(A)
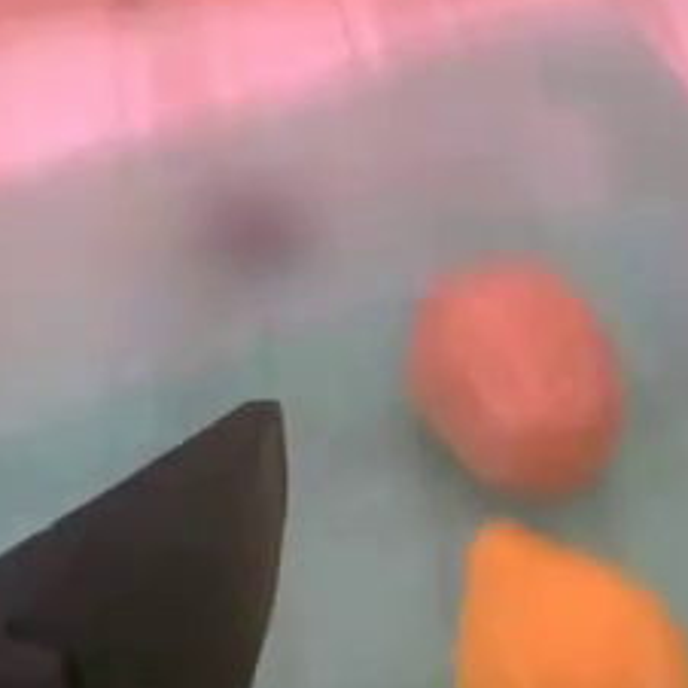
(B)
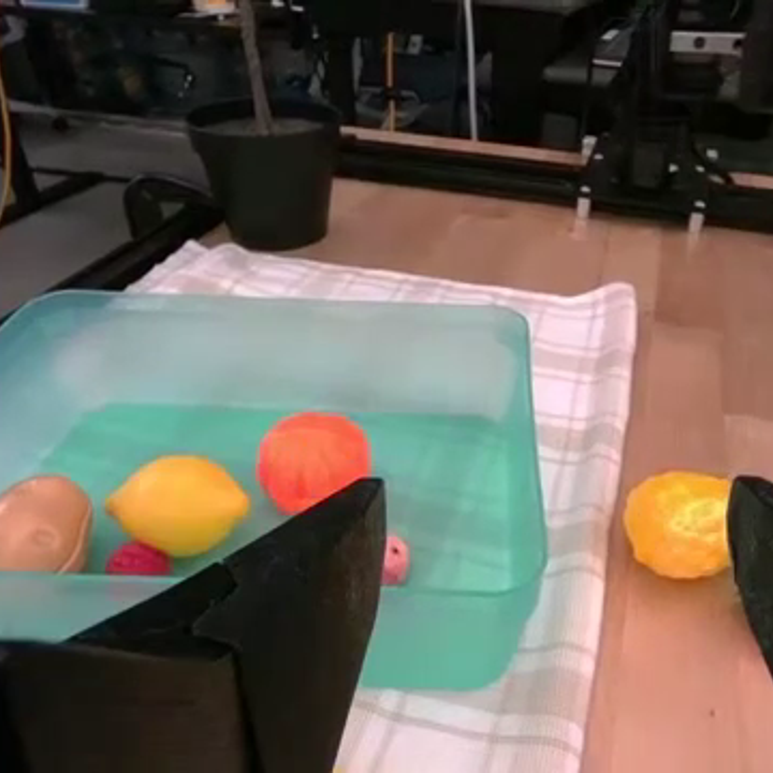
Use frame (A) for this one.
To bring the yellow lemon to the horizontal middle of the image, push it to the left.
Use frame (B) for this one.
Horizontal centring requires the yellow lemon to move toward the right.
